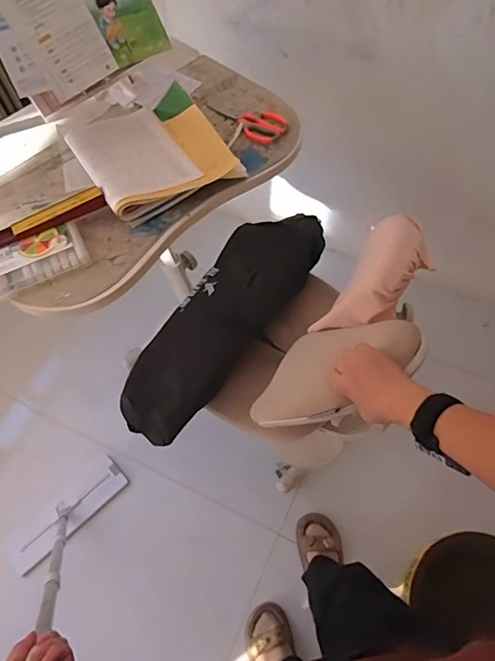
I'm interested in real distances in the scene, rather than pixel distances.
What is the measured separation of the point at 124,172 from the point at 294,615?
1214 millimetres

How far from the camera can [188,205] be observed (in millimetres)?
911

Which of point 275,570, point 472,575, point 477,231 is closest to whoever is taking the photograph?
point 472,575

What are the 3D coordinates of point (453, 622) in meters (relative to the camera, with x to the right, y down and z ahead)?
(0.520, 0.736, 1.148)

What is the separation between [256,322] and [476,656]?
2.612 ft

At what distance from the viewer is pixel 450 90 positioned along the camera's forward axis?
1226mm

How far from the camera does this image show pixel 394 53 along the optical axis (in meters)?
1.17

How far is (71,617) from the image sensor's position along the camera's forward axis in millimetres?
1299

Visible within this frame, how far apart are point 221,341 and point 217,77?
2.114 ft

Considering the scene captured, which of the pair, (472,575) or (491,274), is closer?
(472,575)

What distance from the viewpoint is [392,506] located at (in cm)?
143.7

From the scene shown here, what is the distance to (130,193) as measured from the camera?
0.86 m

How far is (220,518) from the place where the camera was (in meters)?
1.44

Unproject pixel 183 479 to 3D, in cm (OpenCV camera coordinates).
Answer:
(-20.7, 48.2, 147.3)

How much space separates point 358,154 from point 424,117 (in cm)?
24.4

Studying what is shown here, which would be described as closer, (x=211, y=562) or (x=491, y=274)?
(x=211, y=562)

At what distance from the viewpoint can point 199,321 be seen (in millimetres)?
1033

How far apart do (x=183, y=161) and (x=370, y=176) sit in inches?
34.27

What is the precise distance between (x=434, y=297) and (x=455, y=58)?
0.81 meters

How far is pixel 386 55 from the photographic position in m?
1.18

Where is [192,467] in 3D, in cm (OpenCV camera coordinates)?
(-18.0, 44.7, 147.9)

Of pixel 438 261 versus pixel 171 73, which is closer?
pixel 171 73

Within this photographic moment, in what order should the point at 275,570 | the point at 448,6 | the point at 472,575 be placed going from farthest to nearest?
the point at 275,570, the point at 472,575, the point at 448,6
